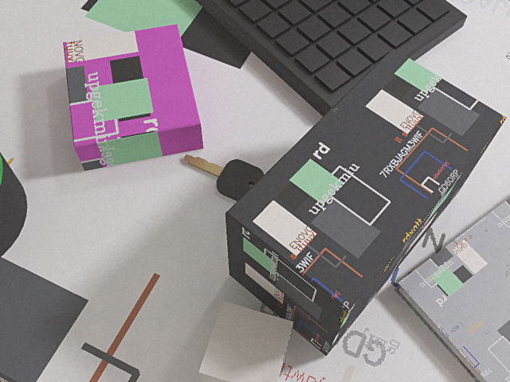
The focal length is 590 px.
1. Can you tell how far pixel (x=446, y=37) is from the camera, in cm? Leave out the unit.
40.5
2. Say how far the box located at (x=356, y=196) is from the key located at (x=229, y=175). Give it in cm. Leave out the unit.
10.7
3. In this picture, how far from the camera is the box located at (x=356, y=196), in cm? Leave out the unit.
26.0
4. Determine whether pixel (x=355, y=39) is positioned farther from the camera than pixel (x=451, y=88).
yes
5. I want to know how far the key located at (x=229, y=175) is from the camera. Give it in cm. Leave out the unit.
34.9
